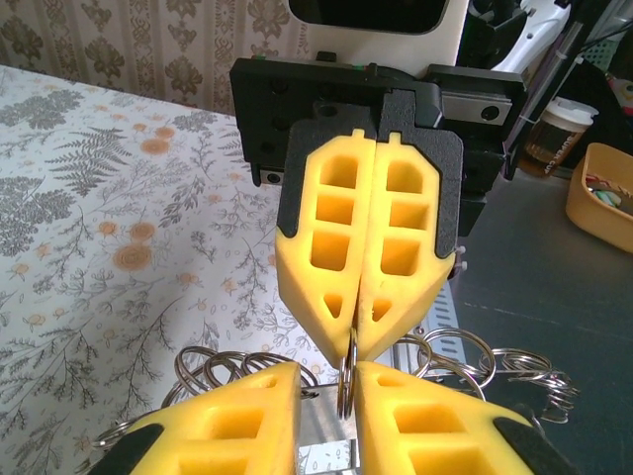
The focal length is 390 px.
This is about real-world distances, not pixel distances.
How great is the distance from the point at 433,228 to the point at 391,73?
0.061m

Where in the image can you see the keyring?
(345, 386)

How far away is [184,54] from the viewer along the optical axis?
67.6 cm

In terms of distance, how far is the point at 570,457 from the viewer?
0.377 metres

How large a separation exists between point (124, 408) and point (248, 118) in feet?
0.982

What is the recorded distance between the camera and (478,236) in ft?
1.930

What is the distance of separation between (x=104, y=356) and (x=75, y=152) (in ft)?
1.061

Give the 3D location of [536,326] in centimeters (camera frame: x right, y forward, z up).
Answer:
(27.5, 48.6, -11.2)

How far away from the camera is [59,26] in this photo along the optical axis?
0.657 meters

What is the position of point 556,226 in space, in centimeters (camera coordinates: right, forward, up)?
(40.2, 64.9, 2.0)

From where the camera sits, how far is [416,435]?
0.198ft

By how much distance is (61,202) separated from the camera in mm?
466

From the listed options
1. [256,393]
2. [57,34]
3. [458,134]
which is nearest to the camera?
[256,393]

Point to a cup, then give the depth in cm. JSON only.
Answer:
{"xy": [554, 139], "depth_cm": 70.2}

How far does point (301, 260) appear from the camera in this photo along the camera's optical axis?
0.105 metres

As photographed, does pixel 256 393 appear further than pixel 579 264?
No

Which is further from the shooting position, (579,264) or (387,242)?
(579,264)

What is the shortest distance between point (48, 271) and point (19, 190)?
0.141 metres

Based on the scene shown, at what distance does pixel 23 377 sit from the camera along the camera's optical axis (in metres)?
0.325

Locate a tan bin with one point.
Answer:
(603,193)
